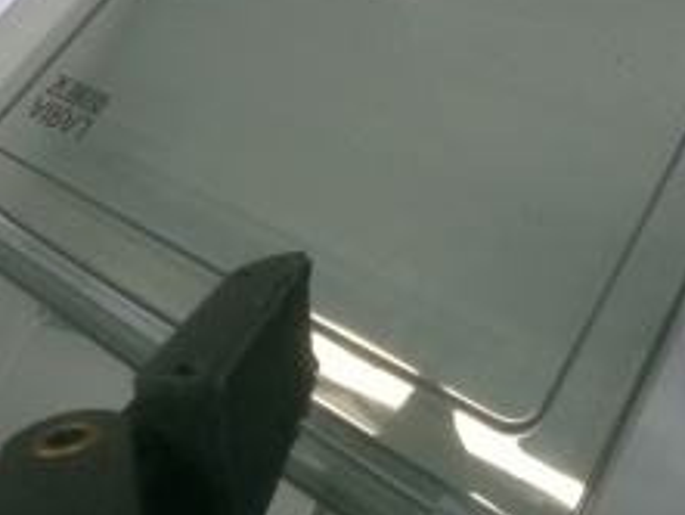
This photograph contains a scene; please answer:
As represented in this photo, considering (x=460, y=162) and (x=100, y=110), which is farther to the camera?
(x=100, y=110)

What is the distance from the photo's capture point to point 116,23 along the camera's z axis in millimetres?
225

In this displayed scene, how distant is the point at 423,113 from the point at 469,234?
3.4cm

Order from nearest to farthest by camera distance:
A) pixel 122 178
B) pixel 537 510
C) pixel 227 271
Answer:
pixel 537 510 < pixel 227 271 < pixel 122 178

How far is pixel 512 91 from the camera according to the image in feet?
0.49

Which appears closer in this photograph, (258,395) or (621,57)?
(258,395)

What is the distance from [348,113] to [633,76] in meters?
0.07

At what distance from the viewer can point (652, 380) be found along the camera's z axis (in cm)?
11.7

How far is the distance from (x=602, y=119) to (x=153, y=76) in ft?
0.44

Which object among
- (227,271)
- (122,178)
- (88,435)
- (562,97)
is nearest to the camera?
(88,435)

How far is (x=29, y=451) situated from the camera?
0.07 meters

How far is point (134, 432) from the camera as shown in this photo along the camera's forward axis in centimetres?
7.1

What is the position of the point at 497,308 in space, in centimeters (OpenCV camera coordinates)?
(3.2, 1.0, 13.5)

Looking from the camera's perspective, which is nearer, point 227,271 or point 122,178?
point 227,271

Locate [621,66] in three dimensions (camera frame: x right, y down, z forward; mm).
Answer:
(60, -41, 138)

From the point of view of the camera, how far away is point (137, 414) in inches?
2.78

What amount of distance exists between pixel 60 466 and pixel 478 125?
4.46 inches

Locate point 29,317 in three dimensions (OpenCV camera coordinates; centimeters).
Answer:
(-7.9, 1.6, 18.8)

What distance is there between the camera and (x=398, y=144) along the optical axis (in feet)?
0.53

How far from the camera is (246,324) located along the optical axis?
8.0cm

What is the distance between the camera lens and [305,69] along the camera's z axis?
0.597 ft

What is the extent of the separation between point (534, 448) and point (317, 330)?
0.06 m
